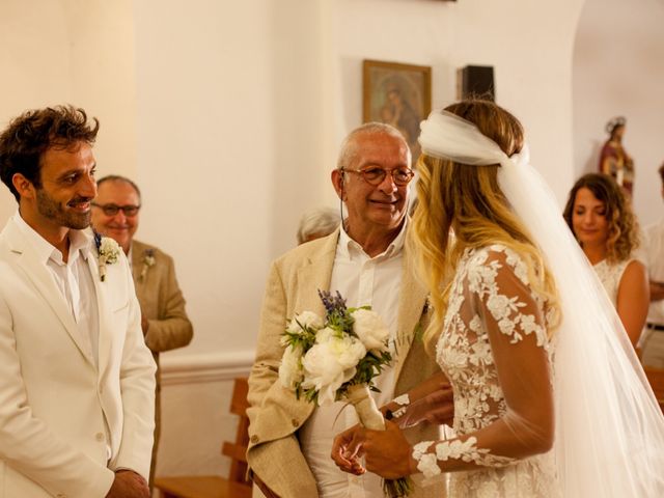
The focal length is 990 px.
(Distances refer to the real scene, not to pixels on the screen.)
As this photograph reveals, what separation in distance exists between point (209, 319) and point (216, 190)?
2.57 ft

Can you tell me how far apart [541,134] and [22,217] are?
4743 mm

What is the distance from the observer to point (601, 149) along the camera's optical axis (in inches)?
376

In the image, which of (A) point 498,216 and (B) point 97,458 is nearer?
(A) point 498,216

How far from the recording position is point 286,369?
2695 millimetres

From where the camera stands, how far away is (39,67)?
636cm

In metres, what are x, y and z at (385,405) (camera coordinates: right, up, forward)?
(0.17, -0.50, 3.18)

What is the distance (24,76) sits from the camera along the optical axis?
630cm

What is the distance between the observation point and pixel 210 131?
5.93 meters

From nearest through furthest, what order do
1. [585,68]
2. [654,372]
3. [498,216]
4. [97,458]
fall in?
1. [498,216]
2. [97,458]
3. [654,372]
4. [585,68]

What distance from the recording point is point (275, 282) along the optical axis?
361 centimetres

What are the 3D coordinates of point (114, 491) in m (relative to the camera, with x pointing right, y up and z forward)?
(-0.67, -0.75, 3.06)

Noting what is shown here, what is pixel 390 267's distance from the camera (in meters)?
3.51

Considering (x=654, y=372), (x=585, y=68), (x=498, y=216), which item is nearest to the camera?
(x=498, y=216)

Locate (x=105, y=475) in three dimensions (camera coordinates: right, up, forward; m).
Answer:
(-0.70, -0.70, 3.04)

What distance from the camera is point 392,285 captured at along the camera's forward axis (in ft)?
11.4

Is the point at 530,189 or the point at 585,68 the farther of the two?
the point at 585,68

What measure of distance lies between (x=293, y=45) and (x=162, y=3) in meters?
0.87

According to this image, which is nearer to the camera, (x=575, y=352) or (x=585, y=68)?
(x=575, y=352)

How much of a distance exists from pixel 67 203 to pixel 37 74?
352cm

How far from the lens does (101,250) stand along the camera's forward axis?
11.1 ft

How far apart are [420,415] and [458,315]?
2.08 feet

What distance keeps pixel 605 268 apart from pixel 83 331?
3165 millimetres
